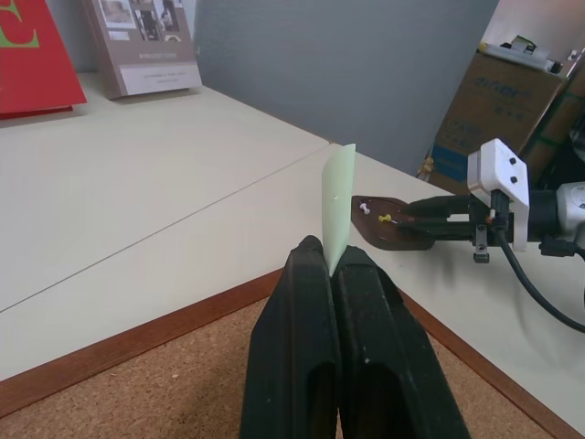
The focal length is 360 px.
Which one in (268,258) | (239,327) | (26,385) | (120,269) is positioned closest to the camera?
(26,385)

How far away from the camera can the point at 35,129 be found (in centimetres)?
40.7

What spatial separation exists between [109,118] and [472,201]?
0.450 meters

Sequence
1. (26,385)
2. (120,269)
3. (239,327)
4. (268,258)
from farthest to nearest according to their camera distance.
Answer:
(268,258) > (120,269) > (239,327) > (26,385)

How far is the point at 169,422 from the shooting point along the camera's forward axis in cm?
17.8

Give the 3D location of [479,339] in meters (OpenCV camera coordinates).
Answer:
(0.150, 0.095, 0.289)

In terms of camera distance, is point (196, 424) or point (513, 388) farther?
point (513, 388)

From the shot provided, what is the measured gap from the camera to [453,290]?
340 mm

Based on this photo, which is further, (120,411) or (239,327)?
(239,327)

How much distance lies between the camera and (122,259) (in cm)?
27.3

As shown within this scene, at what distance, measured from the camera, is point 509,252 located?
29.2 centimetres

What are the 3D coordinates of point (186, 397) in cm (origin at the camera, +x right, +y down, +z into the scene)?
(-5.7, 9.3, 19.0)

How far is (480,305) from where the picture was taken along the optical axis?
0.328 metres

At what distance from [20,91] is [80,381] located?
0.378 meters

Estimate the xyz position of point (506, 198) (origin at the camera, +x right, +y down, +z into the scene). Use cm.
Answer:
(16.3, -1.8, 27.4)

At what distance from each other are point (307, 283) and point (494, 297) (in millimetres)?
340

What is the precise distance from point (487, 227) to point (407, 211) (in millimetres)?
99

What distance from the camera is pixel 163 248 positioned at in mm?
295

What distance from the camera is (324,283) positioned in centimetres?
7.0

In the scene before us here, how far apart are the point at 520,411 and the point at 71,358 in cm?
27.5

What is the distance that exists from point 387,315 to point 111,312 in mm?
218

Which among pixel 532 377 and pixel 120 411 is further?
pixel 532 377

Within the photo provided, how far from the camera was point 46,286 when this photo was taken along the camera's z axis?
0.235 metres
